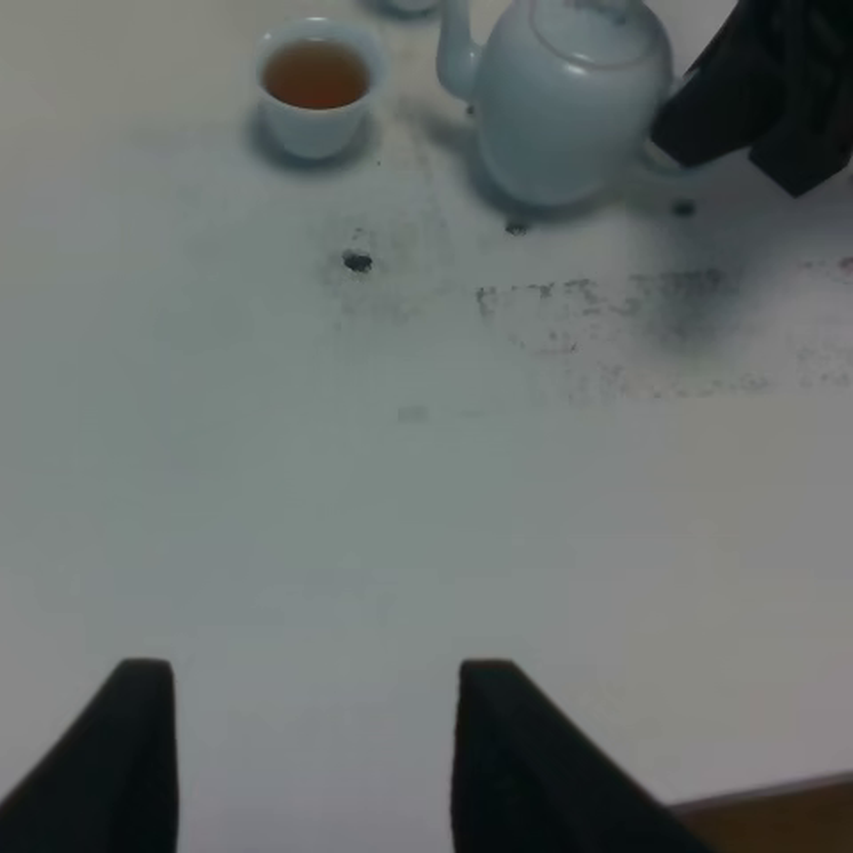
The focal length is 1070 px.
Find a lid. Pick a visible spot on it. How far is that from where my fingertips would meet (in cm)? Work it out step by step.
Where the fingertips would meet: at (323, 695), depth: about 12.4 cm
Lid: at (606, 34), depth: about 37.2 cm
Forward = object depth - fingertip depth = 37.2 - 12.4 = 24.8 cm
Right of the fingertips: about 10.3 cm
Down from the fingertips: about -16.6 cm
Total distance = sqrt(forward^2 + right^2 + down^2) = sqrt(24.8^2 + 10.3^2 + (-16.6)^2) = 31.6 cm
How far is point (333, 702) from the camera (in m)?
0.323
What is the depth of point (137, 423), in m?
0.378
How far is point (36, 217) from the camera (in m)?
0.433
